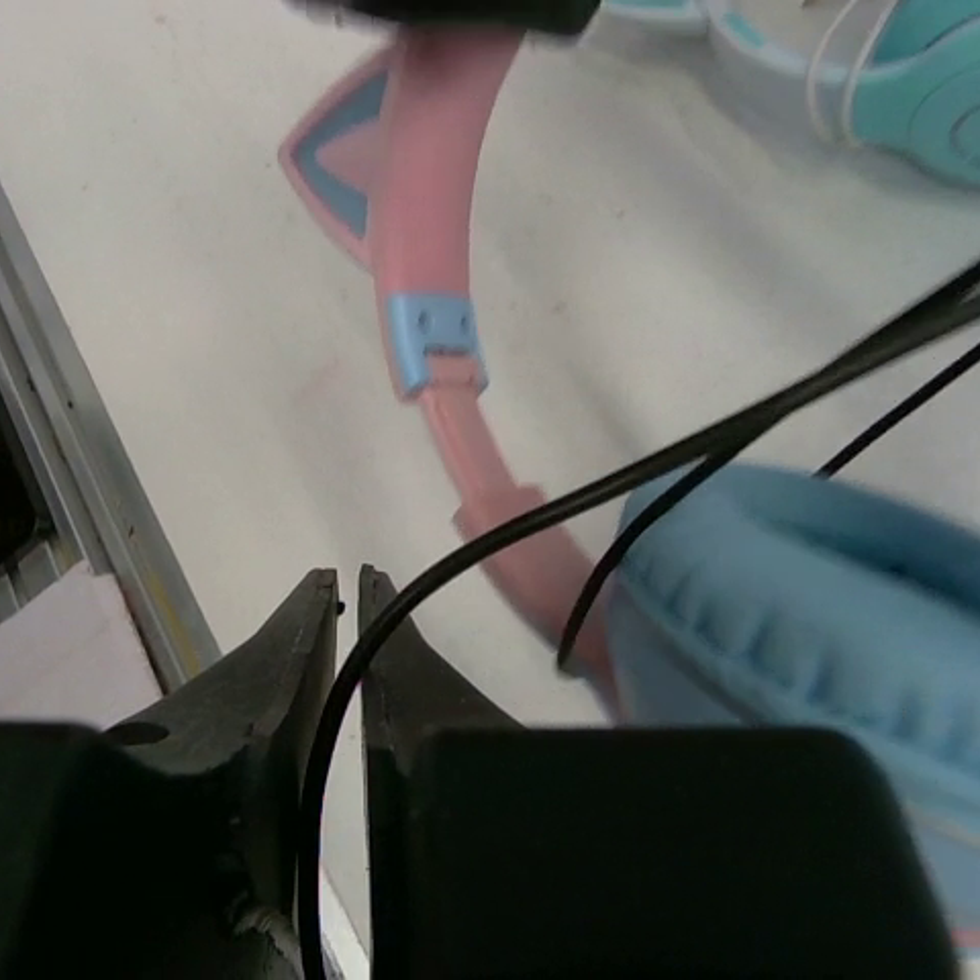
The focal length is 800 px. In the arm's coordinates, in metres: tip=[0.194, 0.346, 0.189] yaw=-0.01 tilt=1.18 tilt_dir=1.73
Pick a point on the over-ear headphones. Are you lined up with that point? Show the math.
Over-ear headphones: pixel (936, 90)
Going straight down, the gripper lands at: (536, 655)
Gap right in the image ≈ 0.140 m
Gap up in the image ≈ 0.157 m
Image right, in the arm's axes = (cos(yaw), sin(yaw)) = (cos(-0.01), sin(-0.01)) = (1.000, -0.010)
Image up, in the arm's axes = (-sin(yaw), cos(yaw)) = (0.010, 1.000)
Move = gap right × image right + gap up × image up = 0.140 × (1.000, -0.010) + 0.157 × (0.010, 1.000) = (0.142, 0.156) m
New position = tip + move = (0.194, 0.346) + (0.142, 0.156) = (0.336, 0.502) m
Distance to move = √(0.142² + 0.156²) = 0.211 m
Lined up (within 0.02 m)? 0.211 ≥ 0.02, so no
